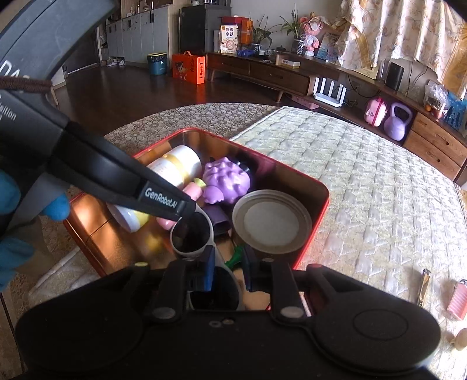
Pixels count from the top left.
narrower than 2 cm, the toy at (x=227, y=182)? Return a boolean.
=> False
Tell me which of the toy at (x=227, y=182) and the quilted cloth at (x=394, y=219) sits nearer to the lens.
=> The toy
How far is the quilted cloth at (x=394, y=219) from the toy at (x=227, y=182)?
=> 25 cm
